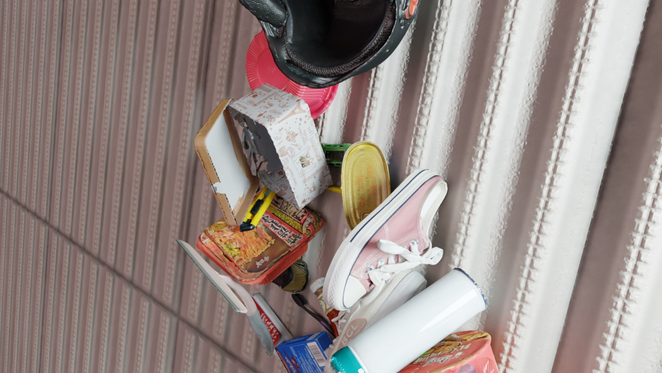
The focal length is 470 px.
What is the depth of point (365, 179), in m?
0.708
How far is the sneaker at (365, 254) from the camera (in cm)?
64.9
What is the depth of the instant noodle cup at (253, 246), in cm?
84.2
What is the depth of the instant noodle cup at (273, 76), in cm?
81.3
